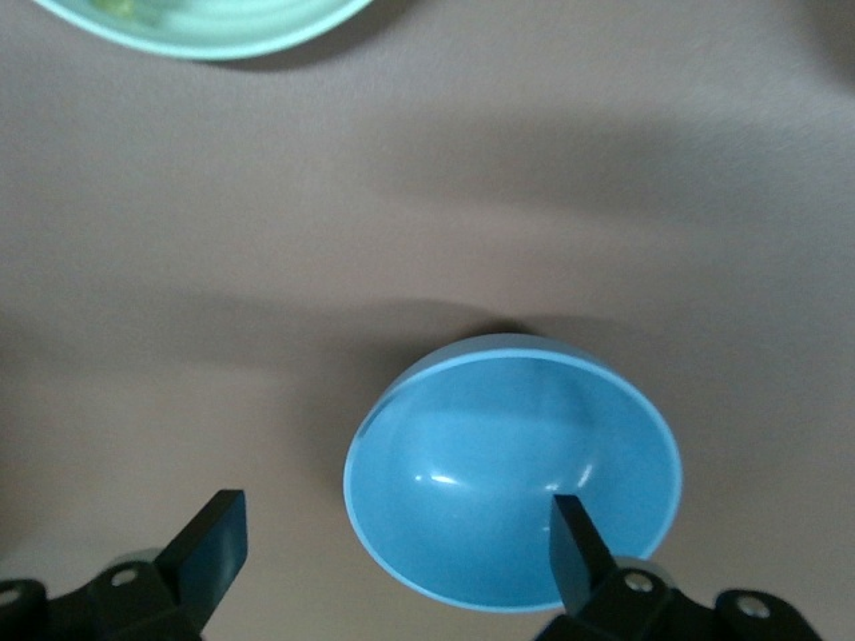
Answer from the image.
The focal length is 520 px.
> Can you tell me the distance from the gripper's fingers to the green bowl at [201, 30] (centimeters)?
I estimate 18.3 centimetres.
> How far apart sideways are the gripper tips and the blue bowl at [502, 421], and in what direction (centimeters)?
4.5 centimetres to the right, more or less.
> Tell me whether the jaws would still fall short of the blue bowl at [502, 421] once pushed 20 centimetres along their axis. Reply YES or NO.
NO.
